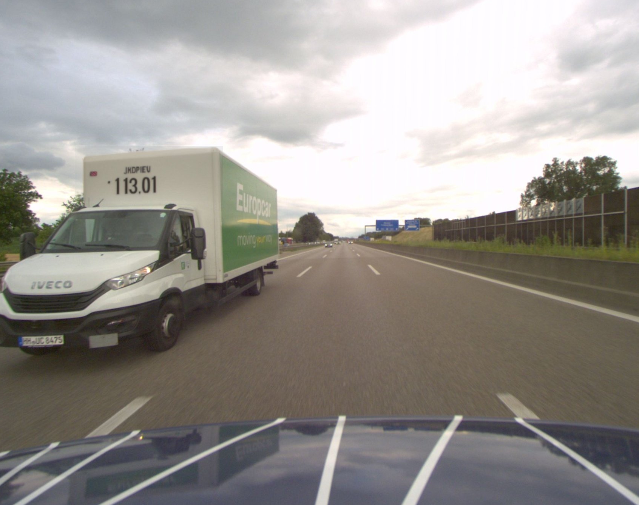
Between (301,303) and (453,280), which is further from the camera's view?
(453,280)

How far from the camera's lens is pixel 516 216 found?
201 feet

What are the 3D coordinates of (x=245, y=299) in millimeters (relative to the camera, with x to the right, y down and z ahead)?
(-2162, 1370, 10247)

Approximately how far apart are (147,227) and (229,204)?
61.3 inches

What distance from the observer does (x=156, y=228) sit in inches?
262

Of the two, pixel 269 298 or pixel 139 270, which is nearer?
pixel 139 270

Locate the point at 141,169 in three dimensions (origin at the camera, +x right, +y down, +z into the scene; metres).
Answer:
(-3.36, -1.57, 6.70)

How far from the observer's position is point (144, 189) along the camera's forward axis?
6.70 meters

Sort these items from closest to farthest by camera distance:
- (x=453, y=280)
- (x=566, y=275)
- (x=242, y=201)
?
(x=242, y=201) < (x=566, y=275) < (x=453, y=280)

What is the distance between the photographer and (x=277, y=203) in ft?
40.8

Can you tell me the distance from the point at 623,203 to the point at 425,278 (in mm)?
38376

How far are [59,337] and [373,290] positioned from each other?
8.41 metres

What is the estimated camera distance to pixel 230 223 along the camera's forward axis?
23.6 ft

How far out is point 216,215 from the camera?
6575mm

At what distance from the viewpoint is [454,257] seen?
17922 mm

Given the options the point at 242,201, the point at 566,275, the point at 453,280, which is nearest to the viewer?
the point at 242,201

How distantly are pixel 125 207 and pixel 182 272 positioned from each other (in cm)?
212

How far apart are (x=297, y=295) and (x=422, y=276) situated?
6267 mm

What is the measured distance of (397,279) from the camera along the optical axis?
45.4 feet

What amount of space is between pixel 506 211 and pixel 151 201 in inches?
2800

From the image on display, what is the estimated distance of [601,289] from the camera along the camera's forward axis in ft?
24.1

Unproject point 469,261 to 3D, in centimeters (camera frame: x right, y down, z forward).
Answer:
(699, 41, 1557)

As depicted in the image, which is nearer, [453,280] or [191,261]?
[191,261]
